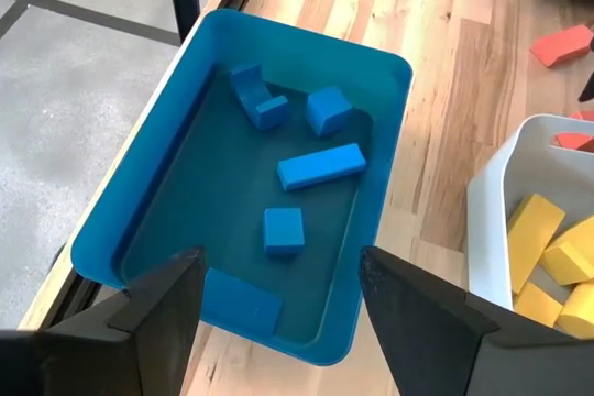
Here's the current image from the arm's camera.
A grasp on the blue block at (309,169) requires a jaw opening of about 0.026 metres.
The longest side of the blue block at (309,169) is approximately 0.077 metres.
Taking depth into account, the yellow block at (536,218) and the blue block at (309,169) are 0.192 metres apart.
The blue bin at (194,186) is at a depth of 0.319 metres.
